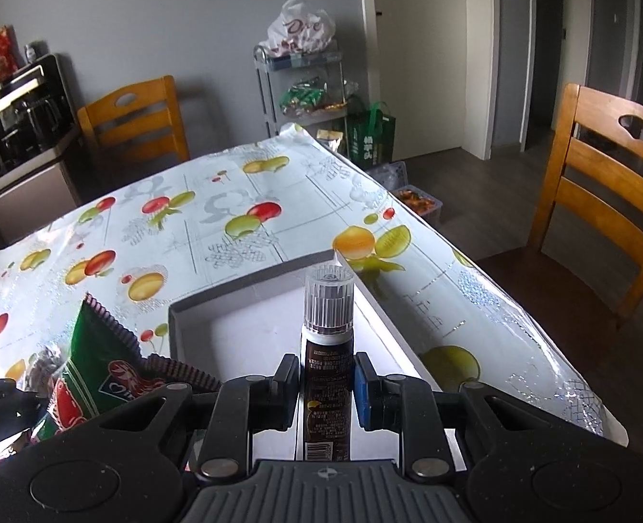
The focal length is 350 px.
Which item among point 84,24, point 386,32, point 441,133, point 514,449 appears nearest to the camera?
point 514,449

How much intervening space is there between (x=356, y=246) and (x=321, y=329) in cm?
32.2

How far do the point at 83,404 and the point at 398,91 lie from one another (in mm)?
2166

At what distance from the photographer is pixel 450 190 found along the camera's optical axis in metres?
1.950

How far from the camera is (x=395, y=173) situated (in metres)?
1.738

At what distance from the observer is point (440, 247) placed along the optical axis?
377 mm

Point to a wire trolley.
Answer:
(305, 87)

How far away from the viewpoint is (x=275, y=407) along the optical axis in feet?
0.307

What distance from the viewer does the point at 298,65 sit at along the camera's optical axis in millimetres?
1257

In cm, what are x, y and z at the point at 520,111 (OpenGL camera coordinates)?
(142.7, 110.1, -213.5)

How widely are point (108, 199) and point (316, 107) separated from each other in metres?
1.032

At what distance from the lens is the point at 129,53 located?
1.143 meters

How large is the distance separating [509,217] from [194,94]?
5.492 ft

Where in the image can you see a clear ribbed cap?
[327, 331]

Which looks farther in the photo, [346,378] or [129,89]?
[129,89]

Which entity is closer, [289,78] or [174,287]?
[174,287]

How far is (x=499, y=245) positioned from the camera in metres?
1.558

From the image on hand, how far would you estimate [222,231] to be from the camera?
511 millimetres

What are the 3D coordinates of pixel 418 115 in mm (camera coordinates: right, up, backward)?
(613, 932, -2081)
